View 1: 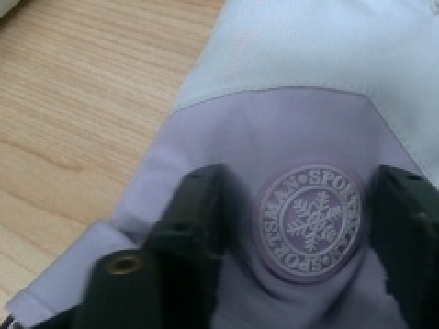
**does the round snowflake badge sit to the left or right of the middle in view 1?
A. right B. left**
A.

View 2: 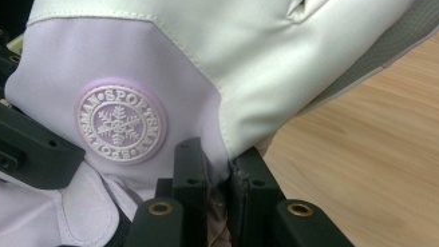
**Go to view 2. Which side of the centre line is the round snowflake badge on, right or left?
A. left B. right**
A.

